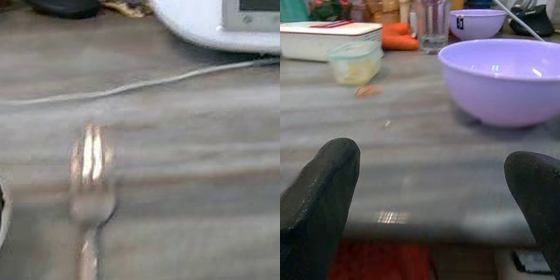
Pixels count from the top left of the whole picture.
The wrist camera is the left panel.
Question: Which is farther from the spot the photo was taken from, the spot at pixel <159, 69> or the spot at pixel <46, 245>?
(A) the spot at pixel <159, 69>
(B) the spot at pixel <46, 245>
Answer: (A) the spot at pixel <159, 69>

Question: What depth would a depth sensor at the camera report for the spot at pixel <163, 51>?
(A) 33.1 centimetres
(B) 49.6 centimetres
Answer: (B) 49.6 centimetres

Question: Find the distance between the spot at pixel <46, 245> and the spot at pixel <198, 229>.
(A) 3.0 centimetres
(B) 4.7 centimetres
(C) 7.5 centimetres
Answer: (C) 7.5 centimetres

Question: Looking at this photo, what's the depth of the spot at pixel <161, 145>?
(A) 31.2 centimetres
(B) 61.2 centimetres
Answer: (A) 31.2 centimetres

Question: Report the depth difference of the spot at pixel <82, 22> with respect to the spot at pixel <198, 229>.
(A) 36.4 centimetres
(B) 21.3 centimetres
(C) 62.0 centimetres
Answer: (A) 36.4 centimetres

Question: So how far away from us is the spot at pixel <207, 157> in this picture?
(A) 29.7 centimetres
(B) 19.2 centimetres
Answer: (A) 29.7 centimetres

